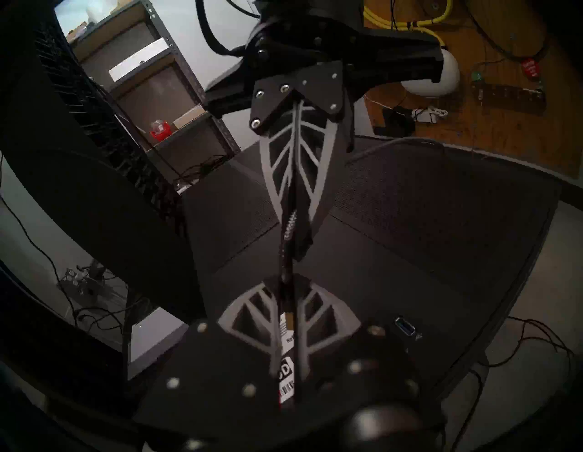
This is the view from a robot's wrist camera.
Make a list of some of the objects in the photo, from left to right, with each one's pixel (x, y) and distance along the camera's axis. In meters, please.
1. white box: [133, 62]; 0.937 m
2. red plastic object: [159, 135]; 1.138 m
3. white box: [195, 112]; 1.176 m
4. white round object: [449, 81]; 0.755 m

